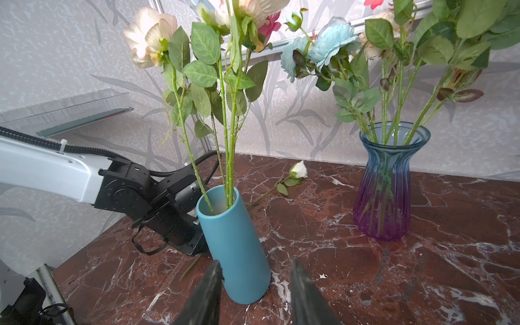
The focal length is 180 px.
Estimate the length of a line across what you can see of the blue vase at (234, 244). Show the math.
True span ≈ 22.2 cm
Edges: (212, 188), (256, 300)
Apparent span = √((256 − 212)² + (300 − 188)²) = 120 px
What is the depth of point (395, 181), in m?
0.337
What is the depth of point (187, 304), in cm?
6.6
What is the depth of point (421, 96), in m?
0.492
